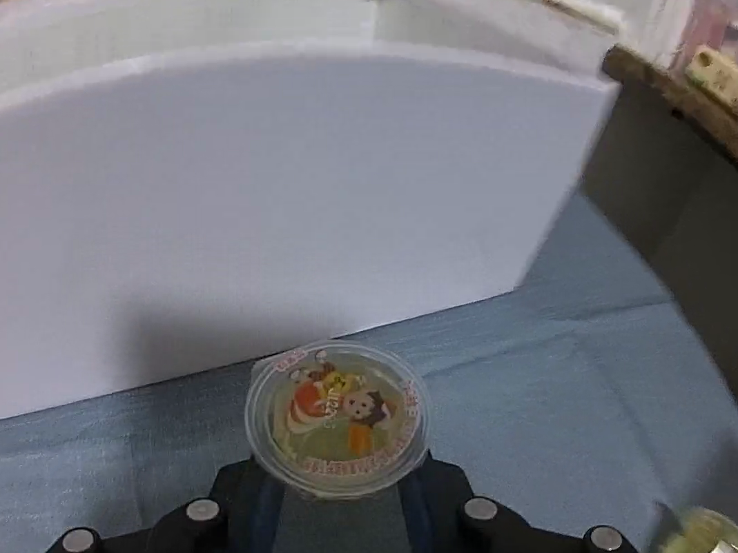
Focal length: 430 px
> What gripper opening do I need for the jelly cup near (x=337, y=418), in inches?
About 1.8 inches, judging by the image.
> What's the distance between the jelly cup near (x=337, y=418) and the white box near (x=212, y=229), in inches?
Straight line: 2.4 inches.
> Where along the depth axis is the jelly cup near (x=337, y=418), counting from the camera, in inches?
The depth is 4.2 inches.
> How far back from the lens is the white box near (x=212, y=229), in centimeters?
I'd say 11.0 centimeters.
